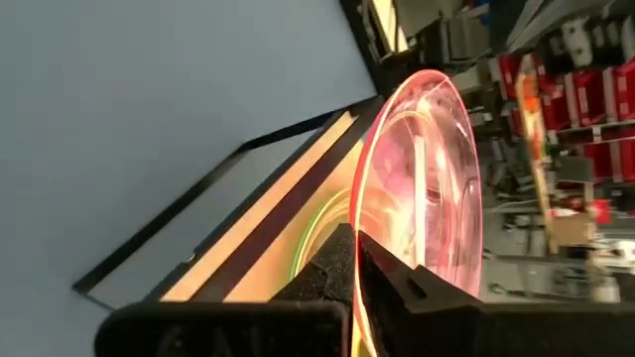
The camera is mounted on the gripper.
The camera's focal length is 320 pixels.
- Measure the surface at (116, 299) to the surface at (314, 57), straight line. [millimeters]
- 369 mm
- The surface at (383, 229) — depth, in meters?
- 0.159 m
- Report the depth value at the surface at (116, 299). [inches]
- 9.8 in
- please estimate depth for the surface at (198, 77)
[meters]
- 0.318 m
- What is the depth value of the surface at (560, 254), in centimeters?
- 315.8 cm
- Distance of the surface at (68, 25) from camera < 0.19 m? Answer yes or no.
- no
